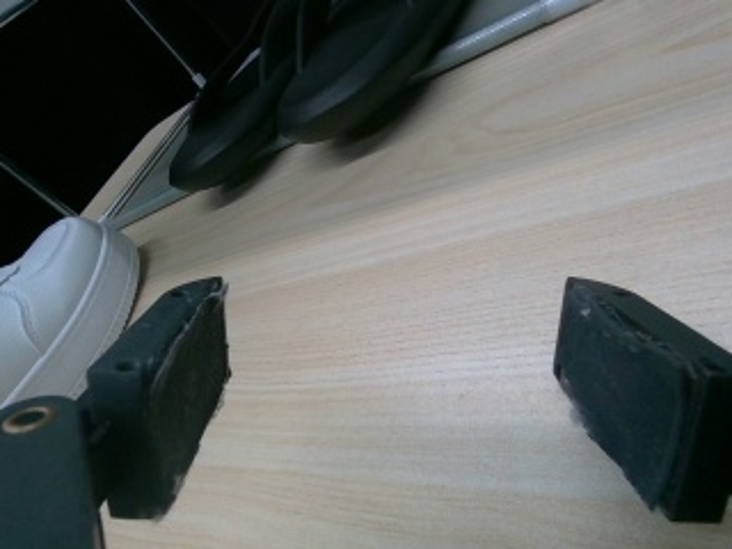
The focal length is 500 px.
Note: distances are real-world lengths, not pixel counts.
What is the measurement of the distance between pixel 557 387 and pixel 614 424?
0.040 metres

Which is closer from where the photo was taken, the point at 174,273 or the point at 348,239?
the point at 348,239

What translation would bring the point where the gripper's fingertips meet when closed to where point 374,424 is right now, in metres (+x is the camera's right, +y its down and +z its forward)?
(-0.002, 0.037, 0.031)

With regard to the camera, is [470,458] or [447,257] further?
[447,257]

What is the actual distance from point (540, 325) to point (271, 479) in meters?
0.093

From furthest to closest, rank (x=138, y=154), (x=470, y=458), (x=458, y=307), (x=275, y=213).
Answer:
(x=138, y=154) → (x=275, y=213) → (x=458, y=307) → (x=470, y=458)

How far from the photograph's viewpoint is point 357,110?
23.3 centimetres

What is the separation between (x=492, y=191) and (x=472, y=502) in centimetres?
10.6

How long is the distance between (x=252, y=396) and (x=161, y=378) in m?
0.121

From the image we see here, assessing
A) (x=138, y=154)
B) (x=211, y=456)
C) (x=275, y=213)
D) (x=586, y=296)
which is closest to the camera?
(x=586, y=296)

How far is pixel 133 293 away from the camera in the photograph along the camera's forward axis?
0.315 metres

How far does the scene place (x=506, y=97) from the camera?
0.212 meters

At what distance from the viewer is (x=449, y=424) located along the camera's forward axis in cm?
13.0

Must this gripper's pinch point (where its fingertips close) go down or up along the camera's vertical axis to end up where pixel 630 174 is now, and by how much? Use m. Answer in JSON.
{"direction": "up", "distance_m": 0.035}

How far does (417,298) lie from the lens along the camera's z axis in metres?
0.166

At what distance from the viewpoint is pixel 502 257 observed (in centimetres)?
15.6

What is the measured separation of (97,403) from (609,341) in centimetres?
7.6

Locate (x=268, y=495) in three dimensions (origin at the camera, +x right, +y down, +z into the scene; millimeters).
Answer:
(-30, 67, 150)

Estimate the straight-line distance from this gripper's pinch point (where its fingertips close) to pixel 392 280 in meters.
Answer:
0.068

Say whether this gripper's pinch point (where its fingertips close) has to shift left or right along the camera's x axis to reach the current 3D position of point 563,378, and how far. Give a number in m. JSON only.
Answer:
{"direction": "right", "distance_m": 0.039}

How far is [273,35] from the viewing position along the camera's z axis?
333 mm

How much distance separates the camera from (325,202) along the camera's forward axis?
0.249 m

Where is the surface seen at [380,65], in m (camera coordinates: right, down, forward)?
(0.007, -0.096, 0.228)

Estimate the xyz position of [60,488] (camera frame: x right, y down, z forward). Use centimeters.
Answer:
(-3.1, 2.2, 4.9)

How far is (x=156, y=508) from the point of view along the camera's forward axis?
6.9cm

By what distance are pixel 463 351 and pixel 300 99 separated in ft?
0.526

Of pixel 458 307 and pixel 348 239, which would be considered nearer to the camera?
pixel 458 307
